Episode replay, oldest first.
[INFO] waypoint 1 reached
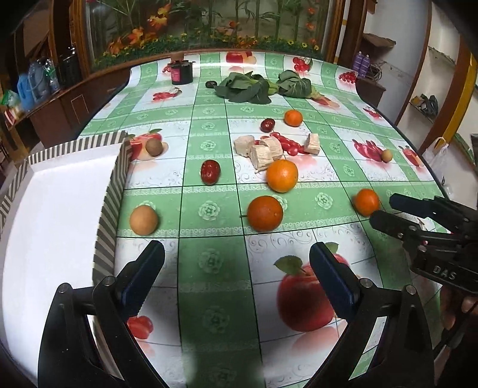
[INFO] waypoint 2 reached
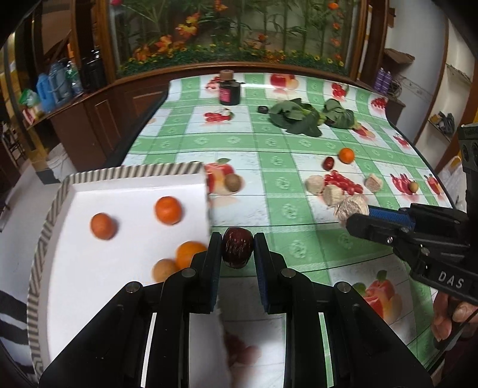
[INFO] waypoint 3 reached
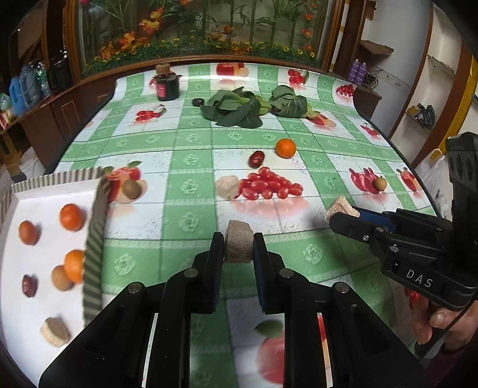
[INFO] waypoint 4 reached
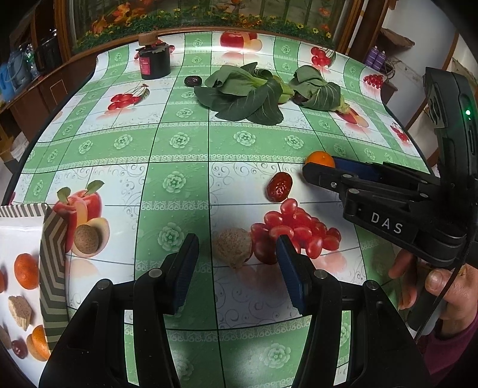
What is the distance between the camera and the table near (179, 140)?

0.177 metres.

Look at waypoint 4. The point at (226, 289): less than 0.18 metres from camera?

Yes.

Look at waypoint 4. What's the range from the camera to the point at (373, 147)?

0.232 metres.

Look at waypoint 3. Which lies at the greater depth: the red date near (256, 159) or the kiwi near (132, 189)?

The red date.

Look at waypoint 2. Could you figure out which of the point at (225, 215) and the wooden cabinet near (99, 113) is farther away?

The wooden cabinet near (99, 113).

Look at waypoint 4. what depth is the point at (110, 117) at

0.190 metres.

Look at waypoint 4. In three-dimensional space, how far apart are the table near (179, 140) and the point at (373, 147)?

0.288 metres.

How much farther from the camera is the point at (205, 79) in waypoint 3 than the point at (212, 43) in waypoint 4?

0.142 metres.

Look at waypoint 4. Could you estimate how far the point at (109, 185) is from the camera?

0.141 metres.

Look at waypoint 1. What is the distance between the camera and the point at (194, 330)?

0.106 metres.

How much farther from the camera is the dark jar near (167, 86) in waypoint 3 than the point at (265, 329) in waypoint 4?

0.242 metres.

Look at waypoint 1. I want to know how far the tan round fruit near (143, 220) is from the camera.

0.141 metres.

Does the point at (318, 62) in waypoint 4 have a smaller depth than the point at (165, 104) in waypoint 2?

Yes.

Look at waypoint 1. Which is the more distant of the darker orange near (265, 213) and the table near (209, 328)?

The darker orange.

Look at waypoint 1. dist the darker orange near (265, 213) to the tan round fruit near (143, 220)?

0.102 metres.

